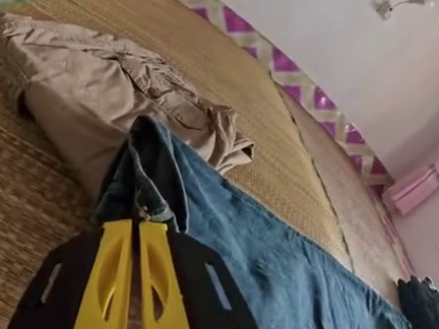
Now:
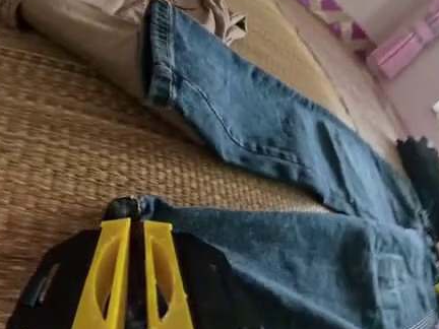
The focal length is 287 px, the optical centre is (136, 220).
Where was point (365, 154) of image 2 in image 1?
[355, 290]
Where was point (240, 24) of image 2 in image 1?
[246, 151]
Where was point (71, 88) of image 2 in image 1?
[43, 185]
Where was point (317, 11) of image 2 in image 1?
[341, 143]
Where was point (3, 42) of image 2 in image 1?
[1, 122]
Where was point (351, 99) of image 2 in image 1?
[354, 235]
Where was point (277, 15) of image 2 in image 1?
[297, 144]
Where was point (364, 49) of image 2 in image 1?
[381, 184]
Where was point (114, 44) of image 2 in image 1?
[93, 152]
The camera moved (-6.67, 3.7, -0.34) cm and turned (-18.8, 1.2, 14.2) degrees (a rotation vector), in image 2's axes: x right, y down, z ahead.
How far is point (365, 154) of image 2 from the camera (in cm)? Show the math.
Same point in image 1: (355, 290)
Lens distortion: too large to triangulate
Depth: about 66.1 cm
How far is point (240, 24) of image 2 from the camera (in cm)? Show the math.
Same point in image 1: (246, 151)
Lens distortion: too large to triangulate
Depth: about 57.6 cm
